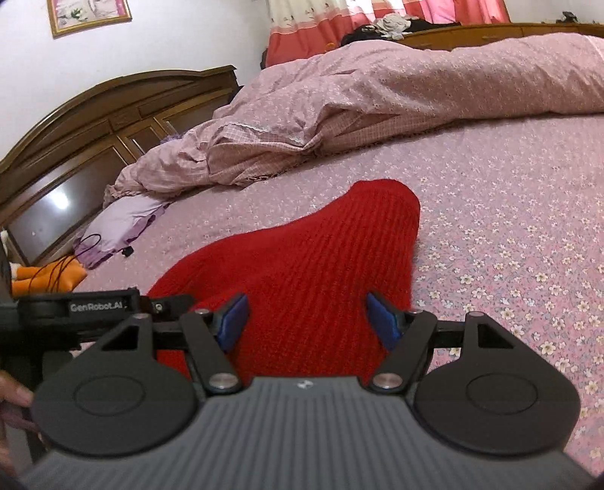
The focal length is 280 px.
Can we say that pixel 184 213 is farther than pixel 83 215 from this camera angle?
No

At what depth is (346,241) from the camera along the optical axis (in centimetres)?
16.6

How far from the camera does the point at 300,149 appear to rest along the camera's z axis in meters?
0.593

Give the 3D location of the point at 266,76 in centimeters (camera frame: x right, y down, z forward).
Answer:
(-19.2, -75.0, 119.2)

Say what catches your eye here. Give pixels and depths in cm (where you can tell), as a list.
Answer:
- lilac pillow [128,218]: 75.9 cm
- cable [53,274]
- dark wooden headboard [94,124]: 102.5 cm

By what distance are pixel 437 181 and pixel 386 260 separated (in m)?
0.268

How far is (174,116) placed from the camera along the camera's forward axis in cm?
140.9

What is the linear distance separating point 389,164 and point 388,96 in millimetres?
163

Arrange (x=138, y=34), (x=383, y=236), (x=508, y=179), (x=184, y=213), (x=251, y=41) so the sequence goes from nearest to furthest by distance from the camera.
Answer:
(x=383, y=236) < (x=508, y=179) < (x=184, y=213) < (x=138, y=34) < (x=251, y=41)

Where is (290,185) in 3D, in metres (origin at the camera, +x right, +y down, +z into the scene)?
(-0.032, -0.095, 0.559)

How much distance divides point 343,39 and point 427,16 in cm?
82.5

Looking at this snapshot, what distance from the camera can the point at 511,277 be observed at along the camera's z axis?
0.188 meters

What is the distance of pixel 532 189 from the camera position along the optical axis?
0.265 m

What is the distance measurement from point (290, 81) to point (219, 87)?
3.045 ft

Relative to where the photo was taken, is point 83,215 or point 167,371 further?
point 83,215

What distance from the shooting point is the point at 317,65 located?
1147 millimetres

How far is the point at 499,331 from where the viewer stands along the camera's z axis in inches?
2.71

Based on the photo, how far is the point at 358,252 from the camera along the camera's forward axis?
0.521 feet
